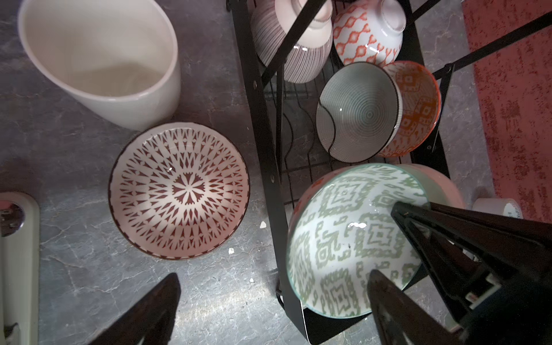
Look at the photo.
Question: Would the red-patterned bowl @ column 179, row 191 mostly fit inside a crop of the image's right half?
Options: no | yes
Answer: no

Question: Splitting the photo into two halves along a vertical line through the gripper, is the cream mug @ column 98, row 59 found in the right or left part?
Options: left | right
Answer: left

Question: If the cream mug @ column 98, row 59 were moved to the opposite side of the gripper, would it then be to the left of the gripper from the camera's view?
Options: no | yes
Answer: no

